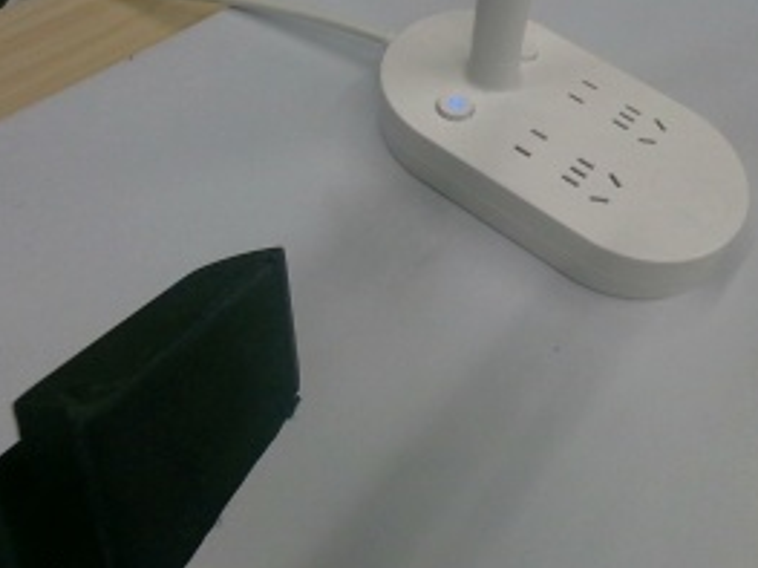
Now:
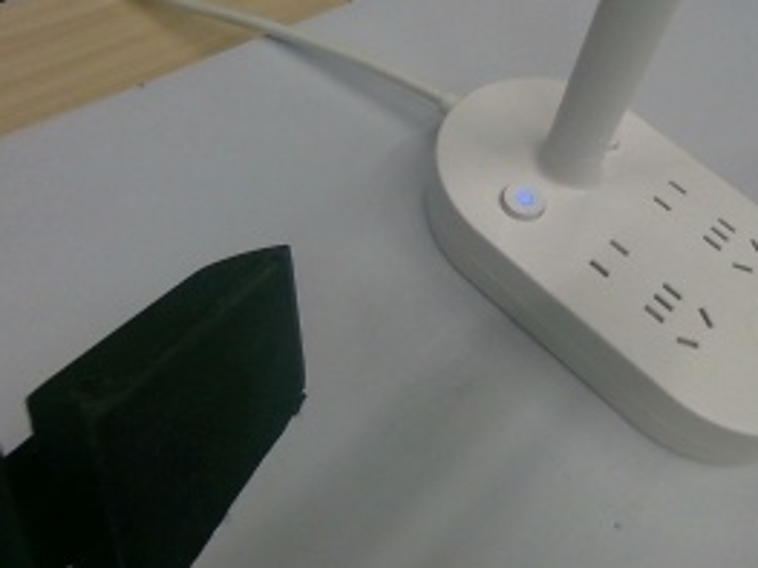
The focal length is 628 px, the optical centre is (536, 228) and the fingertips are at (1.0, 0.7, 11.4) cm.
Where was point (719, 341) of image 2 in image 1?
[626, 196]
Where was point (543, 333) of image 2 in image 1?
[484, 211]
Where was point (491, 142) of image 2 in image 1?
[425, 64]
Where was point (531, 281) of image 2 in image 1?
[467, 166]
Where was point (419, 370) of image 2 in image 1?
[385, 250]
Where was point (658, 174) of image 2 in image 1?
[572, 76]
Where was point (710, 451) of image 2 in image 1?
[629, 286]
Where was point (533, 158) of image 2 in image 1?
[463, 73]
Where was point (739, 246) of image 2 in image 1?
[644, 125]
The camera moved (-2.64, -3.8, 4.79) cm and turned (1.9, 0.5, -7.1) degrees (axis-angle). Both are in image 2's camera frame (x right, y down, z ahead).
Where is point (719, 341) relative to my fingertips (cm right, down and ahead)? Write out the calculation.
Match in image 1: (626, 196)
Lens distortion: small
Without the rotation = (626, 196) rotated by (-1.9, -0.5, 7.1) degrees = (622, 228)
Parallax in y = 228 - 341 = -113 px
Pixels from centre = 228 - 228 = 0 px
Depth = (focal length * move down - pixels from centre * move ahead) / parallax = (628 * (-3.8) - 0 * 4.79) / (-113) = (-2386.4 - 0) / (-113) = -2386.4 / (-113) = 21.1 cm
Right of the camera = (x - centre x) * depth / focal length = (719 - 536) * 21.1 / 628 = 6.1 cm
Down from the camera = (y - centre y) * depth / focal length = (341 - 228) * 21.1 / 628 = 3.8 cm
Offset = (right, down, depth) - fingertips = (6.1, 3.8, 21.1) - (1.0, 0.7, 11.4) = (5.1, 3.1, 9.7) cm
Is that point where the fingertips would close? no
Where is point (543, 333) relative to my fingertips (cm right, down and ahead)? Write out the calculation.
Match in image 1: (484, 211)
Lens distortion: small
Without the rotation = (484, 211) rotated by (-1.9, -0.5, 7.1) degrees = (480, 225)
Parallax in y = 225 - 333 = -108 px
Pixels from centre = 225 - 228 = -3 px
Depth = (focal length * move down - pixels from centre * move ahead) / parallax = (628 * (-3.8) - (-3) * 4.79) / (-108) = (-2386.4 - (-14.37)) / (-108) = -2372.03 / (-108) = 22.0 cm
Right of the camera = (x - centre x) * depth / focal length = (543 - 536) * 22.0 / 628 = 0.2 cm
Down from the camera = (y - centre y) * depth / focal length = (333 - 228) * 22.0 / 628 = 3.7 cm
Offset = (right, down, depth) - fingertips = (0.2, 3.7, 22.0) - (1.0, 0.7, 11.4) = (-0.8, 3.0, 10.6) cm
Is that point where the fingertips would close? no
